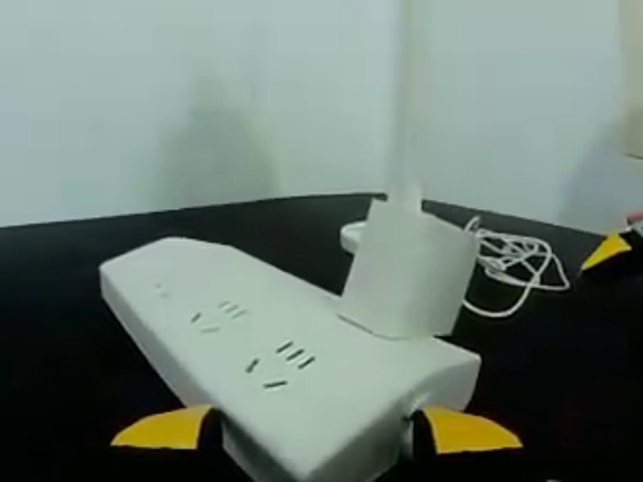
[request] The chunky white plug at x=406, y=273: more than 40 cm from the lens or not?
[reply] No
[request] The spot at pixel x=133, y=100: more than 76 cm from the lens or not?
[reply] No
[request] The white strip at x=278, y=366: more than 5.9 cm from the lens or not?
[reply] Yes
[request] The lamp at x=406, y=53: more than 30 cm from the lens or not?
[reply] Yes
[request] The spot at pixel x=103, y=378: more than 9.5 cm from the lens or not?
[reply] Yes
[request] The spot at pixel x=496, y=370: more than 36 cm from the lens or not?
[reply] No
